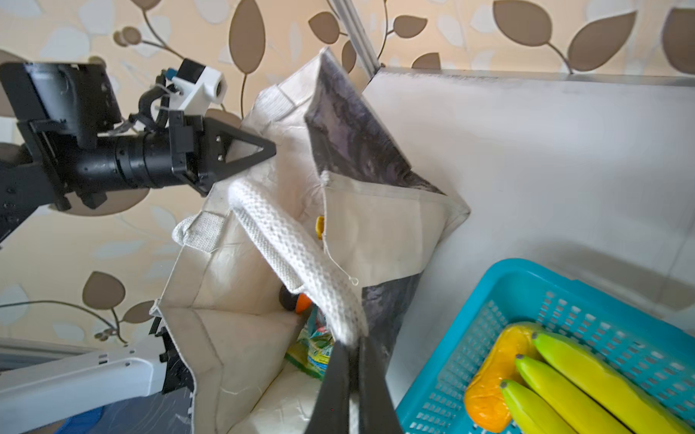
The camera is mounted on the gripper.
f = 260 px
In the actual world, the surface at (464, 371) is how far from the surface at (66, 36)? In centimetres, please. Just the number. 75.2
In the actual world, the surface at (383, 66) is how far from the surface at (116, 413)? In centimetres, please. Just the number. 109.9
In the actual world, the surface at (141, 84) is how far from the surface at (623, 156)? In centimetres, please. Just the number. 82.0
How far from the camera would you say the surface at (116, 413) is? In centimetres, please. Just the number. 64.0
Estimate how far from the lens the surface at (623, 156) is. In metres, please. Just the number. 0.342
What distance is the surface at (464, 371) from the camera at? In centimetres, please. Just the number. 28.7
